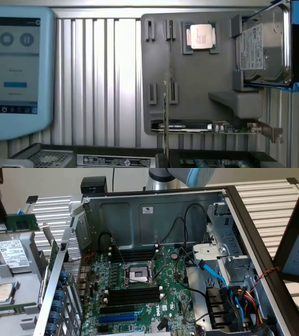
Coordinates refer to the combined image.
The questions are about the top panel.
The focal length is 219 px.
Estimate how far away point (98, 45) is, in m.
0.398
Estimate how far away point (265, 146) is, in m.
0.399
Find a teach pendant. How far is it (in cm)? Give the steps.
Position in the image: (8, 71)
Edges: (14, 6), (14, 137)
Apparent size = 137 - 6 = 131 px
Actual size ≈ 22.1 cm
Distance from the camera = focal length · actual size / apparent size = 219 · 22.1 / 131 = 36.9 cm
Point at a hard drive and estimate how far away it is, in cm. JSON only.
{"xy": [264, 49], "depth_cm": 28.7}
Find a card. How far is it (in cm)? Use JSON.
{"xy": [195, 126], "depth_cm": 31.8}
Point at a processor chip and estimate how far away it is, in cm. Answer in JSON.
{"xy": [200, 36], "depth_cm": 37.4}
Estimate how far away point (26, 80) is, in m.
0.368
